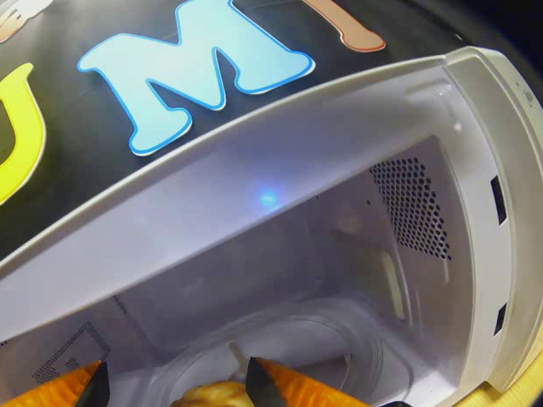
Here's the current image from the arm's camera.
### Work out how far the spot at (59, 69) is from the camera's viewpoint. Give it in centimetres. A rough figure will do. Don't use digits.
Thirty-seven centimetres

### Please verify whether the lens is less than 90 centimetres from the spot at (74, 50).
Yes

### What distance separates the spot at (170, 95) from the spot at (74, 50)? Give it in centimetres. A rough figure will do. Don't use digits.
Twenty-five centimetres

